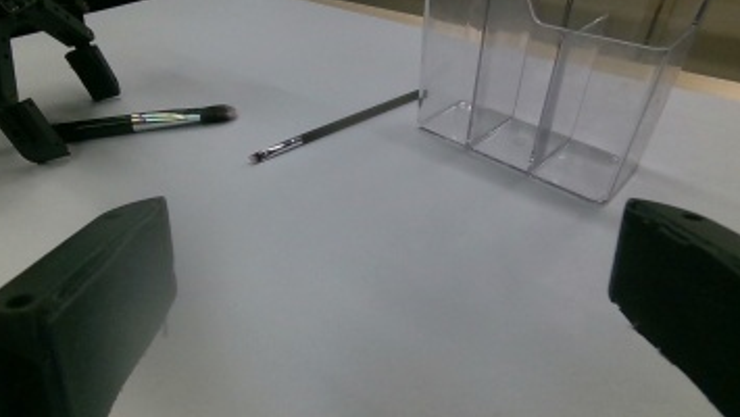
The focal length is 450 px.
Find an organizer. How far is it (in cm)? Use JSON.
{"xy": [557, 42], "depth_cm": 21.4}
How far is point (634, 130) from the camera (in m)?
0.21
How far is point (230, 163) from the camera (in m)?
0.28
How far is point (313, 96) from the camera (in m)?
0.35
